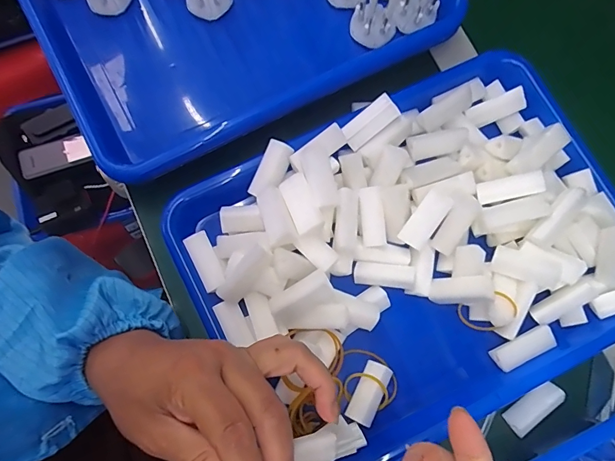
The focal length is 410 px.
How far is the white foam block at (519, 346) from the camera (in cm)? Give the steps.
Opposite edges: (495, 364), (553, 333)
True size ≈ 5.0 cm
Size in pixels = √((553 − 495)² + (364 − 333)²) = 66 px
Distance from the camera = focal length × true size ÷ size in pixels = 410 × 5.0 ÷ 66 = 31.1 cm
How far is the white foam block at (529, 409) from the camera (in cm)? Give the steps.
Opposite edges: (509, 427), (557, 385)
True size ≈ 4.8 cm
Size in pixels = √((557 − 509)² + (427 − 385)²) = 64 px
Distance from the camera = focal length × true size ÷ size in pixels = 410 × 4.8 ÷ 64 = 30.8 cm
